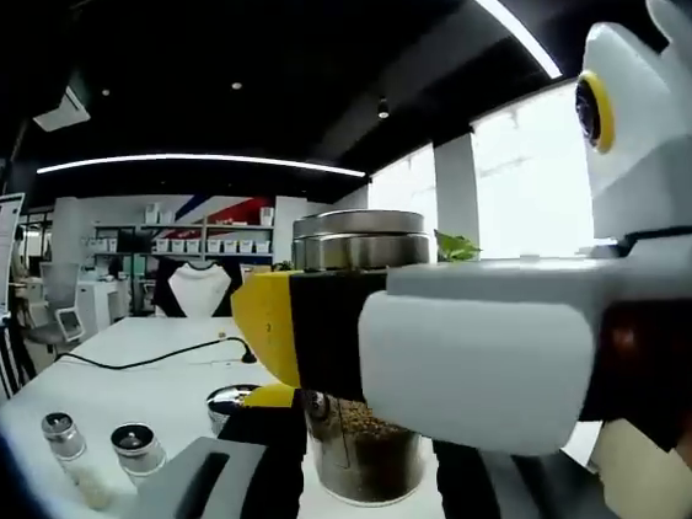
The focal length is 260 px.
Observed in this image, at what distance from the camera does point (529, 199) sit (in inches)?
75.53

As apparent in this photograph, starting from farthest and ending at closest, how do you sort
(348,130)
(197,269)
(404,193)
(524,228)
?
(404,193)
(348,130)
(524,228)
(197,269)

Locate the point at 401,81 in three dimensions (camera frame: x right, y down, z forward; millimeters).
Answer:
(515, -1824, 2151)

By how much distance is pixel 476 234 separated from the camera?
8.049 feet

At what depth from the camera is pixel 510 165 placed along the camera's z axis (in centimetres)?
207.5

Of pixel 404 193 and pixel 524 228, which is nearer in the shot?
pixel 524 228

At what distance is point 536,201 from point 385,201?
101.13 inches

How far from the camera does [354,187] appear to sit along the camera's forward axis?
499.8 centimetres

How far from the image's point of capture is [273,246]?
500.8 cm

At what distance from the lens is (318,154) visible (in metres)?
3.895

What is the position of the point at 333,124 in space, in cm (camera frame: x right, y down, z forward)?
(-19.2, -174.5, 304.5)

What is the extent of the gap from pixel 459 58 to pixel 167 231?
5357 millimetres

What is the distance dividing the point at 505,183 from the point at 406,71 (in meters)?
1.494

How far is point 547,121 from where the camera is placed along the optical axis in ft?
5.284

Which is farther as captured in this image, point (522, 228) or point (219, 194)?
point (219, 194)

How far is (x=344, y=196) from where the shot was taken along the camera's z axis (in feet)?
17.616

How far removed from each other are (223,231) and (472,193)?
4376 mm

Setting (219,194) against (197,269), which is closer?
(197,269)

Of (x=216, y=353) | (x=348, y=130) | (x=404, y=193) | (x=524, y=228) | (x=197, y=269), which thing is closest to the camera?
(x=216, y=353)

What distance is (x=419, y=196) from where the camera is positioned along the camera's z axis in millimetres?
3386

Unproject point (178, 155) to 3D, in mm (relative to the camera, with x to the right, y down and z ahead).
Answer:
(-2467, -1508, 2976)

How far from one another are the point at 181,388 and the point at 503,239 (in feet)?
8.676

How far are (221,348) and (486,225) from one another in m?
2.591
